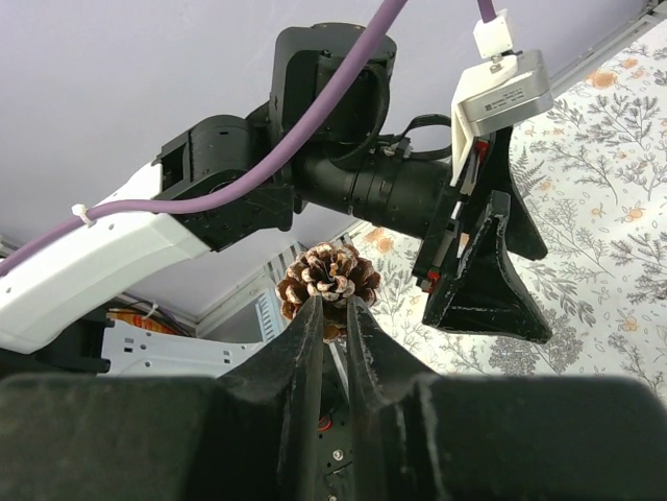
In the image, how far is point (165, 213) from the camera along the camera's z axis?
248 millimetres

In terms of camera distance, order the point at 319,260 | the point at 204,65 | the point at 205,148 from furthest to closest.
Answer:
the point at 204,65, the point at 205,148, the point at 319,260

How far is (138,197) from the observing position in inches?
10.57

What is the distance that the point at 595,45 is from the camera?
2.171 feet

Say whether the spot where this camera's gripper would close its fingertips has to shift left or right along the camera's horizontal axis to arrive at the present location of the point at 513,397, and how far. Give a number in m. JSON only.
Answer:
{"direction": "right", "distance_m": 0.016}

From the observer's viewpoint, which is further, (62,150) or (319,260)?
(62,150)

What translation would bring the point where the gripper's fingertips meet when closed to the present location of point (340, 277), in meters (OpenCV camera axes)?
(0.003, -0.011, 0.008)

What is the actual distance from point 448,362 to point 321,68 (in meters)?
0.426

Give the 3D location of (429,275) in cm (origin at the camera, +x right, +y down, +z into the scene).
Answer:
(6.3, 1.4, 28.0)

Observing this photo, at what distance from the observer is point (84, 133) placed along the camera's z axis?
0.539 m

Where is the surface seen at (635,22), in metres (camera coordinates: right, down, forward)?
(0.472, -0.368, 0.641)

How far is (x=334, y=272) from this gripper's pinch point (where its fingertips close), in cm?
1.6

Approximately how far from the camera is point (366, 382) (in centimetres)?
7.4

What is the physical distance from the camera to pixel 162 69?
20.23 inches

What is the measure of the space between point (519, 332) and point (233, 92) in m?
0.482

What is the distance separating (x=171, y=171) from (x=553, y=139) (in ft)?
1.819

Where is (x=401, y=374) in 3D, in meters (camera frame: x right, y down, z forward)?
(0.012, 0.023, 0.078)

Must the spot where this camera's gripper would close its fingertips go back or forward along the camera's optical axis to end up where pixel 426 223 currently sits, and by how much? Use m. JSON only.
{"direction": "forward", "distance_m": 0.122}

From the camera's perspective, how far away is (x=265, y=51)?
0.538 metres

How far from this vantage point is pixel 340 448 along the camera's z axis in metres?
0.554

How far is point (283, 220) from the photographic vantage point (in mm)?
277

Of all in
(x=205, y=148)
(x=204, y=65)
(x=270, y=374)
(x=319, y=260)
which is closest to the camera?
(x=270, y=374)

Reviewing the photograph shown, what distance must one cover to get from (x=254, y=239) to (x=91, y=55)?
1.258 feet

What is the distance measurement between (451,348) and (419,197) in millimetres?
336

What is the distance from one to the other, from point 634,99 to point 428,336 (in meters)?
0.436

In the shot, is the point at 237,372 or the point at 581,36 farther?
the point at 581,36

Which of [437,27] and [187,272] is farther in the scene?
[187,272]
